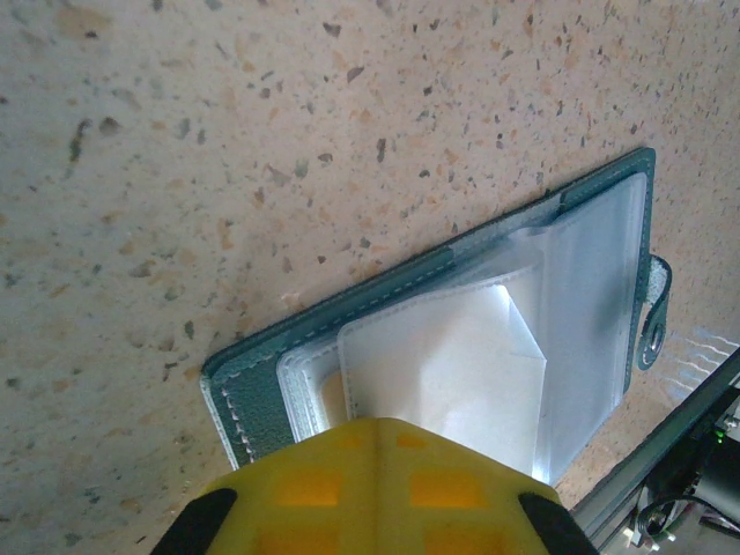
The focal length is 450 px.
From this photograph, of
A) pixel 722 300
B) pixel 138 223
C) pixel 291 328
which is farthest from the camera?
pixel 722 300

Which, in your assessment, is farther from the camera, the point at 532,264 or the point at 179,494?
the point at 532,264

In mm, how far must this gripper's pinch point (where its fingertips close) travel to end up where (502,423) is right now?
52

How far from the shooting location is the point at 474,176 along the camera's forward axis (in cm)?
10.2

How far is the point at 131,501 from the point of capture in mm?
74

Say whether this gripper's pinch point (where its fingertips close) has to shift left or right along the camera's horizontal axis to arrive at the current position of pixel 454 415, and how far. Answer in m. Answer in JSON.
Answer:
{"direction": "right", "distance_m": 0.020}

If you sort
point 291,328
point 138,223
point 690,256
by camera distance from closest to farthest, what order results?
point 138,223 → point 291,328 → point 690,256

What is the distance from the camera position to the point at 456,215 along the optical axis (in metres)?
0.102

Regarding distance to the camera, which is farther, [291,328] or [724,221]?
[724,221]

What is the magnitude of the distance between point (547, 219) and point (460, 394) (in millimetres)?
53

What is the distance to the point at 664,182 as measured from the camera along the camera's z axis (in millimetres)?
171

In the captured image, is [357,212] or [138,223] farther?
[357,212]

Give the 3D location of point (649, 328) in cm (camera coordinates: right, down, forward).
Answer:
(12.4, 2.3, 19.9)

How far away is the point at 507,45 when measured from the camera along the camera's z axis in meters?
0.095

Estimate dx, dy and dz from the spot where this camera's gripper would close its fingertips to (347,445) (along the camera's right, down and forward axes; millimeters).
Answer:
(-5, -5, -15)

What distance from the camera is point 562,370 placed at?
0.489ft

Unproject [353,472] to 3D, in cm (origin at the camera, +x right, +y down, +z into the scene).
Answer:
(-0.3, 3.0, 7.0)

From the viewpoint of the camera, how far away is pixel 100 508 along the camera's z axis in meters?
0.071

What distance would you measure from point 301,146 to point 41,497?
0.215 ft

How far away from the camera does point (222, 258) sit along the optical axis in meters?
0.071

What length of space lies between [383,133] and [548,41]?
5.2cm

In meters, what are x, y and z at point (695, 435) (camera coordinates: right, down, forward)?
(0.275, 0.134, 0.376)

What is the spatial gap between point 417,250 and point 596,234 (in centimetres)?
7.3

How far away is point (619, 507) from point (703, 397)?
135mm

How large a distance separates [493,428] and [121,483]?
0.093 m

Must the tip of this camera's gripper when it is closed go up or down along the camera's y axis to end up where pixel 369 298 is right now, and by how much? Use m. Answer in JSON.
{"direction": "up", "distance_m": 0.030}

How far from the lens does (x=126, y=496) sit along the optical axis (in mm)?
74
